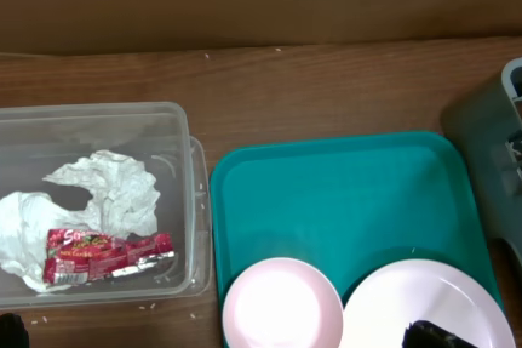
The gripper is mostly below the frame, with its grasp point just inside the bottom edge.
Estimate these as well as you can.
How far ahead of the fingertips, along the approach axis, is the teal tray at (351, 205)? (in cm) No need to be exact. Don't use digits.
thirty-four centimetres
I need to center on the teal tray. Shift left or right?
right
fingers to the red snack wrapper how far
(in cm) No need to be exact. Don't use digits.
thirty-six centimetres
